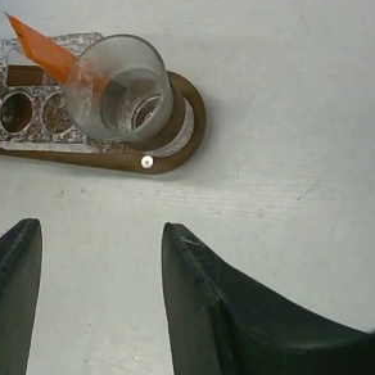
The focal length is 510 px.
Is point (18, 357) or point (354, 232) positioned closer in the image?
point (18, 357)

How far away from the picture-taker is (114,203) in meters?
0.505

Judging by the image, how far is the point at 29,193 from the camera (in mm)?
533

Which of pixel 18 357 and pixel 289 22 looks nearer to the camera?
pixel 18 357

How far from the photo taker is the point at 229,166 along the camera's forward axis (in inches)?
18.87

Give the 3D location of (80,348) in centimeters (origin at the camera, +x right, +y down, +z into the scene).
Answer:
(-10.6, 15.9, 49.4)

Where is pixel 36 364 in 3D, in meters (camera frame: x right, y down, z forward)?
(-0.153, 0.180, 0.504)

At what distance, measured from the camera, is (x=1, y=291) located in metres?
0.090

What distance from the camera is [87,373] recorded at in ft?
1.602

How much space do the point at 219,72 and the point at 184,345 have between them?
41.4 cm

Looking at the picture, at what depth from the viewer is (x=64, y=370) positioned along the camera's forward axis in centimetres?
49.5

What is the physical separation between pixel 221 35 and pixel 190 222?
0.185 m

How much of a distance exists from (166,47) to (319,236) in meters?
0.235

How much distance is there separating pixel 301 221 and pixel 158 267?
136 mm

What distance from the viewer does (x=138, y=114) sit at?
466 mm

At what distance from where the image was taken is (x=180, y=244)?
0.121m

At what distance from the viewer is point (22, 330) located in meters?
0.113

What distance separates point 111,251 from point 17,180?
13.8 centimetres

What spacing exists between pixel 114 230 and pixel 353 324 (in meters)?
0.225

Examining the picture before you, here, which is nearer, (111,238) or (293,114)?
(293,114)

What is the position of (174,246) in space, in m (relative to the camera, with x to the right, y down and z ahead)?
(-0.004, 0.014, 0.123)

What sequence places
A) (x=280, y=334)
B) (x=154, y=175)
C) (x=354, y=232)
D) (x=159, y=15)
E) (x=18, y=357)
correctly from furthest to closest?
(x=159, y=15)
(x=154, y=175)
(x=354, y=232)
(x=18, y=357)
(x=280, y=334)

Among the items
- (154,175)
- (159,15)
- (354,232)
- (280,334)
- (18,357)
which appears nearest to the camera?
(280,334)
